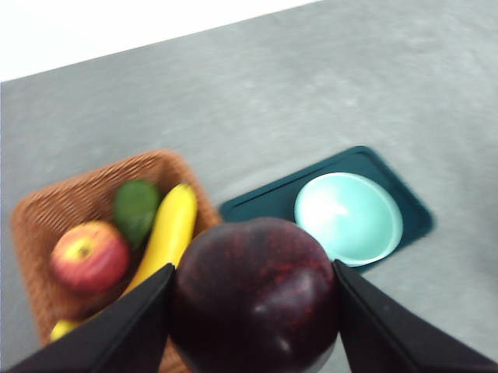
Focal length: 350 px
Do you know how wide the green fruit is? [millimeters] Roughly is fine. Answer in a sentence.
I'd estimate 47mm.
Which object lies further away from the lens, the basket or the plum? Answer in a sentence.
That's the basket.
what's the real distance the green fruit seen at [136, 208] to the plum seen at [256, 295]
[millimeters] Roughly is fine. Tell me briefly.
roughly 321mm
The green fruit is how far from the camera? [millimeters] Roughly is fine. Tell me briefly.
Close to 391mm.
